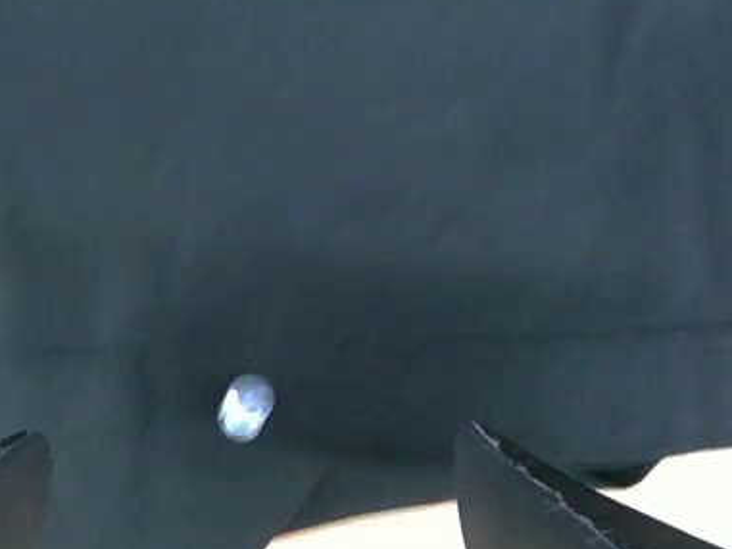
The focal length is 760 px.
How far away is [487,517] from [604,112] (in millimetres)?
99

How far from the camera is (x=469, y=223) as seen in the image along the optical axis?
0.186 metres

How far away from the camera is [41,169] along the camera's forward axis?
7.20 inches

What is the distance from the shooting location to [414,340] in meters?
0.193

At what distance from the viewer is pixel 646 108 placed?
0.180 metres

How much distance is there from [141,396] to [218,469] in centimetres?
2.9

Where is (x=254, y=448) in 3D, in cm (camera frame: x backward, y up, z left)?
(-19.9, -4.7, 3.0)

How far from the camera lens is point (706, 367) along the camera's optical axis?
0.641ft

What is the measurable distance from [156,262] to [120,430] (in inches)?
1.92

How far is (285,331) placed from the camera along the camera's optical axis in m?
0.193

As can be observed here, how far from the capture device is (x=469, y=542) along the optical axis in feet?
0.455

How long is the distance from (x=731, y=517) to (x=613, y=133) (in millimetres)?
107

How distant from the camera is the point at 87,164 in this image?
0.182 meters

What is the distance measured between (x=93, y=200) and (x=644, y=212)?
0.132 metres

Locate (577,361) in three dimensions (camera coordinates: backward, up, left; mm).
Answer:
(-195, -22, -52)

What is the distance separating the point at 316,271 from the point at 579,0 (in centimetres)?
8.3

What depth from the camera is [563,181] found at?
18.4 cm

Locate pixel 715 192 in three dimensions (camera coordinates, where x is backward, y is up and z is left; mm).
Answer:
(-185, 18, -79)
